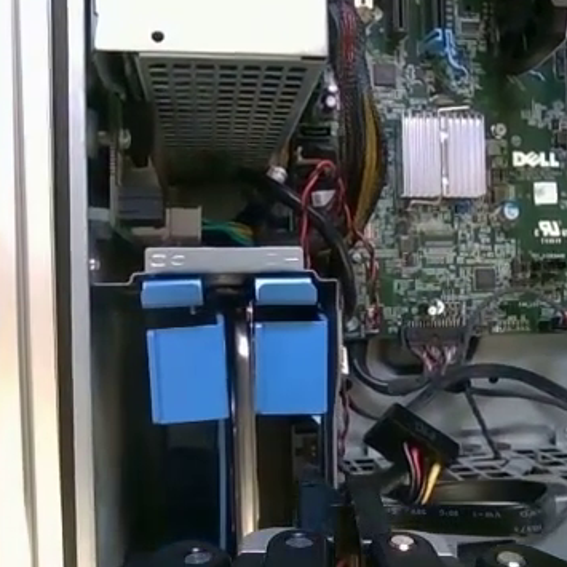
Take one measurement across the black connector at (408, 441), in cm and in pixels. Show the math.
Actual span ≈ 2.3 cm
Opposite edges: (377, 421), (445, 465)
Span in the image = √((445 − 377)² + (465 − 421)²) = 81 px
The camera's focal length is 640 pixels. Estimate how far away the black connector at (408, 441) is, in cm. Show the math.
Distance from the camera = focal length × actual span / span in the image = 640 × 2.3 / 81 = 18.2 cm
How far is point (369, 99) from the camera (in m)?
0.254
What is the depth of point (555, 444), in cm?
34.9
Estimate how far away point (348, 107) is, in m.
0.252
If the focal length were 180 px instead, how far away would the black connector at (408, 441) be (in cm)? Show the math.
Distance from the camera = focal length × actual span / span in the image = 180 × 2.3 / 81 = 5.1 cm
